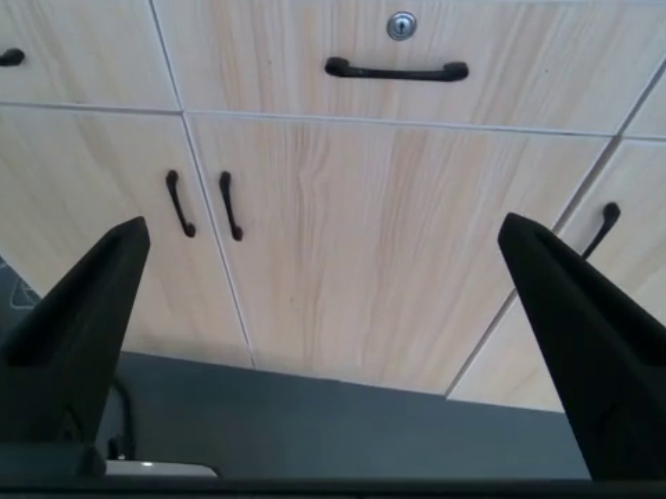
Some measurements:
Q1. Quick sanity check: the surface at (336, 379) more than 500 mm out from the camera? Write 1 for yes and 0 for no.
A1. 1

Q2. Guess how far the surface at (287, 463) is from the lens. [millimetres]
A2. Close to 1064 mm.

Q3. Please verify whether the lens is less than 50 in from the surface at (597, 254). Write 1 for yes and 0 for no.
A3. 1

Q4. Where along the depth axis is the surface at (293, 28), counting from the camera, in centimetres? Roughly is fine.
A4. That's 41 cm.

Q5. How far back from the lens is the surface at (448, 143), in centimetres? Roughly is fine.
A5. Maybe 51 cm.

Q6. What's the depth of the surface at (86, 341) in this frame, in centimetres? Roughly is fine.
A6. I'd say 8 cm.

